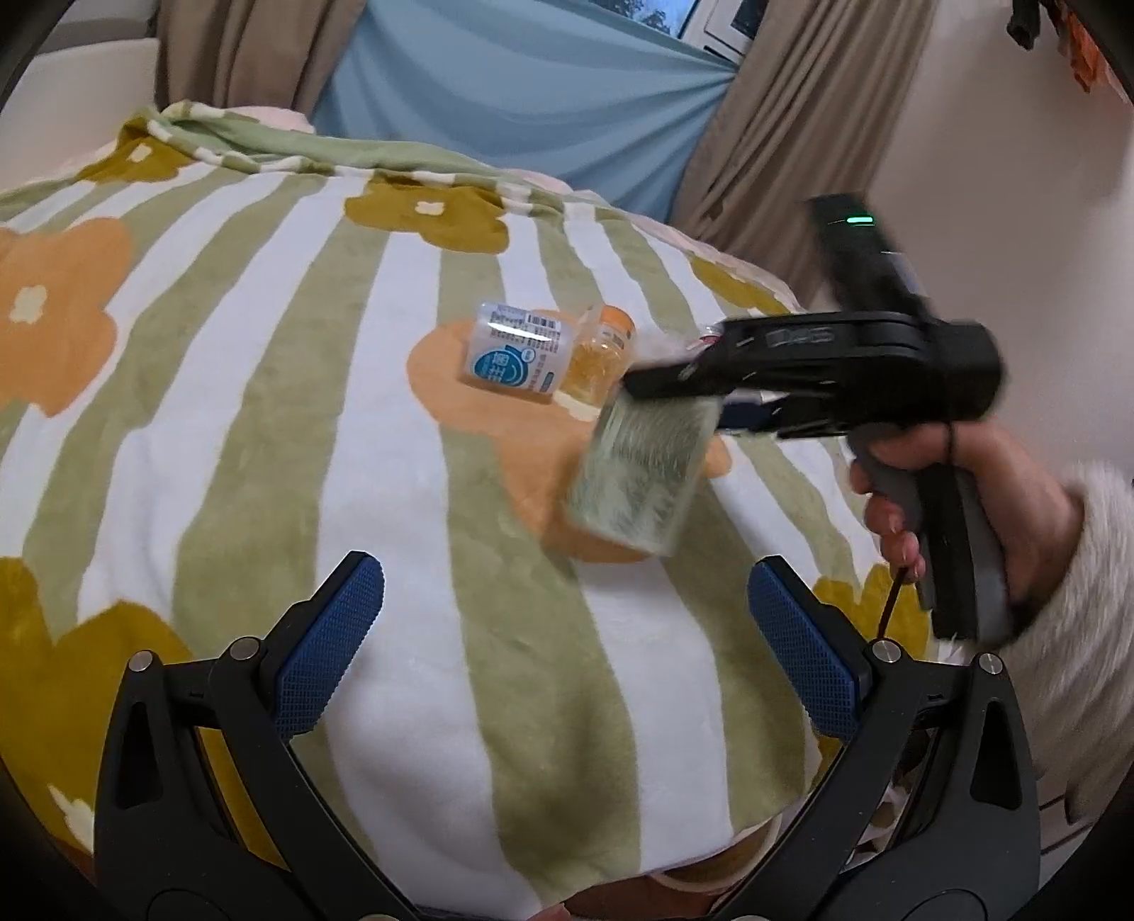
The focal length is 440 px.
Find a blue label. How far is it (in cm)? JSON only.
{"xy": [514, 351], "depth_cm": 31.2}
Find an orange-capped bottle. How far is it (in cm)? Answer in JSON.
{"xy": [603, 355], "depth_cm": 34.7}
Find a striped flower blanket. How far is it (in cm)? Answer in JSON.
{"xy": [284, 355], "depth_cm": 27.0}
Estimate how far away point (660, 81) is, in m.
0.93
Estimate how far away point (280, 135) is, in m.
0.48
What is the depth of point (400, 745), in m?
0.14
